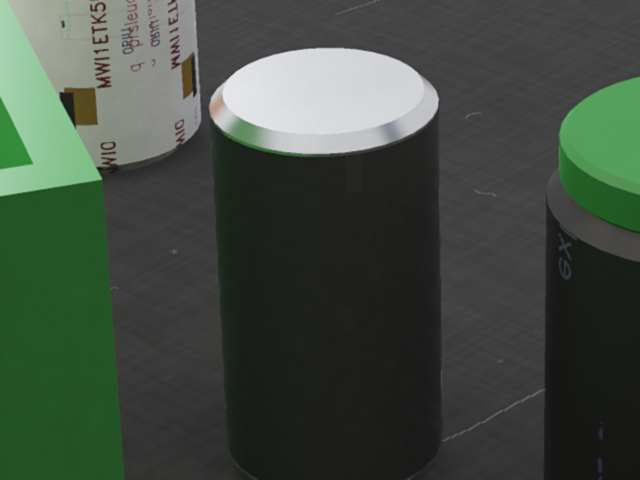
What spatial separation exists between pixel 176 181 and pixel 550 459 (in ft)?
0.88

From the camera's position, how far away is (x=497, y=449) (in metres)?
0.87

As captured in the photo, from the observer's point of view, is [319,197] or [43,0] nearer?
[319,197]

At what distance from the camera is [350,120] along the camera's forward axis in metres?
0.79

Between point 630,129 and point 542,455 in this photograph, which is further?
point 542,455

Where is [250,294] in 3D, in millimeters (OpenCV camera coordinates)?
(-20, 16, 816)

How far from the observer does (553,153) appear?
104.4 centimetres

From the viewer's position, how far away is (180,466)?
0.86 m

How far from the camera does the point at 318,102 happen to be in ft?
2.64

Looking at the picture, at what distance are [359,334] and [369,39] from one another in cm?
34.3

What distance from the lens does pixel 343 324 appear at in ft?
2.66

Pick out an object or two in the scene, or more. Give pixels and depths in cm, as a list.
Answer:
- can (329,266): 80.1 cm

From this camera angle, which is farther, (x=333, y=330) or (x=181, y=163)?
(x=181, y=163)

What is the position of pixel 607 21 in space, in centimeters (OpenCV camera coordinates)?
(11.7, -8.9, 114.8)

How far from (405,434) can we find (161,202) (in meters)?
0.21

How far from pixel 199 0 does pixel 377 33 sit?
8.3 cm

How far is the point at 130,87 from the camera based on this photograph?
1.02 meters

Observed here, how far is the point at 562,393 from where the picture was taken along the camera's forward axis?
0.79 metres
